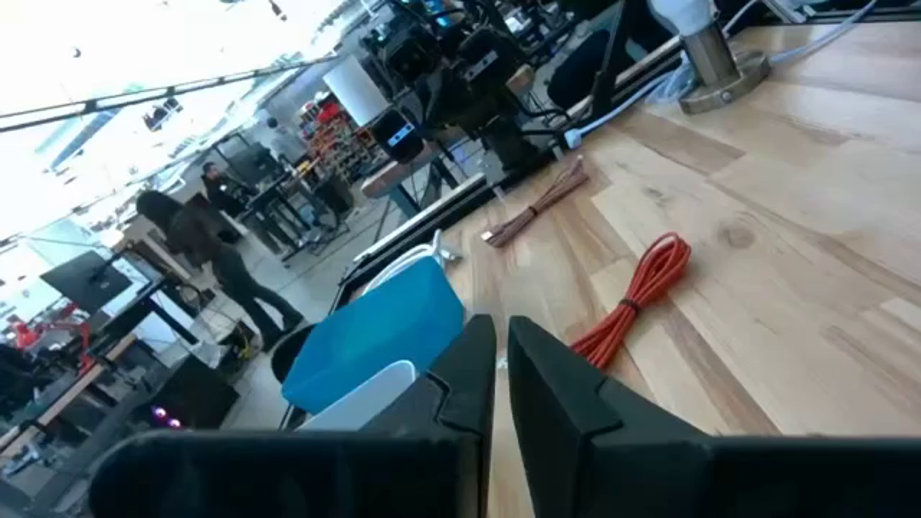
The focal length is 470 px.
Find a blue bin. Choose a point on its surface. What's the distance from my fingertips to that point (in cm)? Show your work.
Where the fingertips would meet: pixel (506, 345), depth ≈ 11.0 cm
Blue bin: pixel (395, 335), depth ≈ 42.4 cm
Forward = object depth - fingertip depth = 42.4 - 11.0 = 31.4 cm
Right of the fingertips ≈ -7.2 cm
Down from the fingertips ≈ 4.7 cm
Straight-line distance = √(forward² + right² + down²) = √(31.4² + (-7.2)² + 4.7²) = 32.6 cm
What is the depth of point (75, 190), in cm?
403.6
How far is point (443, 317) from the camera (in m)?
0.46
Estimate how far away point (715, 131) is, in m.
0.48
